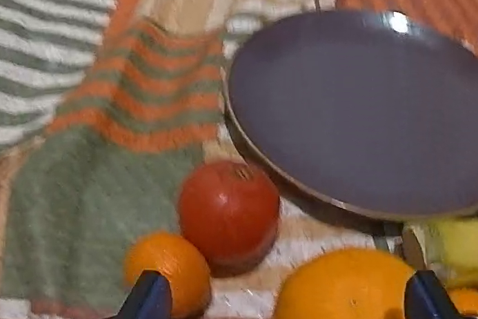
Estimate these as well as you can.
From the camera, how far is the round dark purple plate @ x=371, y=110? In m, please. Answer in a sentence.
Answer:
From the lens, the round dark purple plate @ x=371, y=110 is about 0.262 m away.
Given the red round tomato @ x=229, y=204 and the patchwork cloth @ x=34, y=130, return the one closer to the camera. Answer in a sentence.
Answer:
Depth-wise, of the red round tomato @ x=229, y=204 and the patchwork cloth @ x=34, y=130, the nearer is the red round tomato.
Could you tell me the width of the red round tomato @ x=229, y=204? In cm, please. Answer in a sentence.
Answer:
The true width of the red round tomato @ x=229, y=204 is 4.3 cm.
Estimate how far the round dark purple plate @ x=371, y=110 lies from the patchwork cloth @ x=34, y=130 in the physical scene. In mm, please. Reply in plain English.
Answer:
Straight-line distance, the patchwork cloth @ x=34, y=130 to the round dark purple plate @ x=371, y=110: 211 mm.
